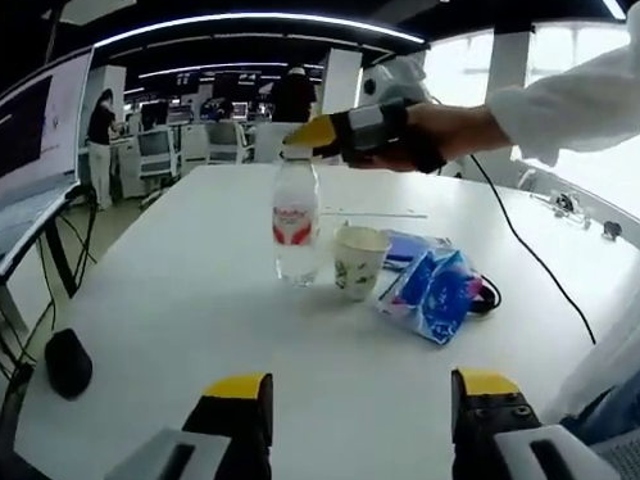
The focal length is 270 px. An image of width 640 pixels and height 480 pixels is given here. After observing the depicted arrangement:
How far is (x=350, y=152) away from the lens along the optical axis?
29.5 centimetres

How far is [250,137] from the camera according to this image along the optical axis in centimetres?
291.8

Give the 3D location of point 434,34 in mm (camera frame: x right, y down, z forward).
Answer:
(1729, -3550, 3287)

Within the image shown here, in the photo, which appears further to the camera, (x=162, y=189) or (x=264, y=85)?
(x=264, y=85)

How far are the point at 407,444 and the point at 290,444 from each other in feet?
0.32

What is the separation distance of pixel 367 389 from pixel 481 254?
0.42 meters

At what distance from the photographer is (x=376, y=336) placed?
29.1cm

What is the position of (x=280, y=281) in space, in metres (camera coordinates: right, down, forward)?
(-0.057, 0.058, 0.380)

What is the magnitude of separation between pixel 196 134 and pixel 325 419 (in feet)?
11.72

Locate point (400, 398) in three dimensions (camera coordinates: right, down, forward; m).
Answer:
(0.072, 0.149, 0.215)

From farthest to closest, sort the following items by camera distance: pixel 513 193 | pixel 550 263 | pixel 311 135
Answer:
pixel 513 193 → pixel 550 263 → pixel 311 135

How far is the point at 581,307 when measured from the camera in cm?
32.4

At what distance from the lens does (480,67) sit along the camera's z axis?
260.4 cm

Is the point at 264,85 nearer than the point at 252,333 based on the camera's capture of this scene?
No

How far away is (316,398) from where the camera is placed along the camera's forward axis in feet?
0.71

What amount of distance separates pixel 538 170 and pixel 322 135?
2807 millimetres

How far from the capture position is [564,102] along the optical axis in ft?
0.57

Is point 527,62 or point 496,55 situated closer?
point 527,62

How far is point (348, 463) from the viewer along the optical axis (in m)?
0.16

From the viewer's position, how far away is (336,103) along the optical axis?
511.6 cm

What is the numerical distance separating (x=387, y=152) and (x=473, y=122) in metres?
0.11

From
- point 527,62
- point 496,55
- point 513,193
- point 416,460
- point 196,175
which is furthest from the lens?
point 496,55

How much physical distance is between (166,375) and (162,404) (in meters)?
0.04
